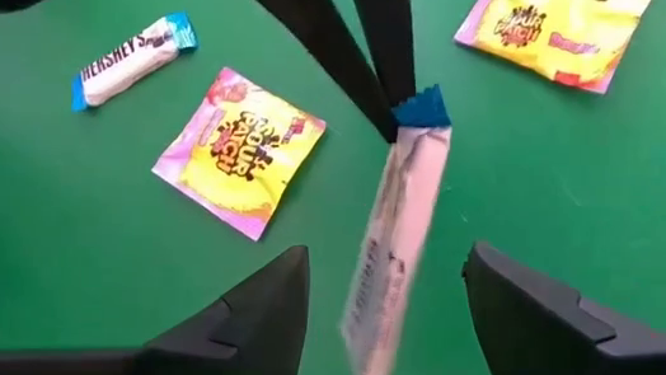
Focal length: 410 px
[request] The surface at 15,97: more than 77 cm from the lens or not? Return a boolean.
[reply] False
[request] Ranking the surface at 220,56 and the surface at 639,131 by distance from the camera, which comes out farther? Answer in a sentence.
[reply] The surface at 220,56 sits farther back.
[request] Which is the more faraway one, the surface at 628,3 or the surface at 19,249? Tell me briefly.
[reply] The surface at 19,249, I'd say.
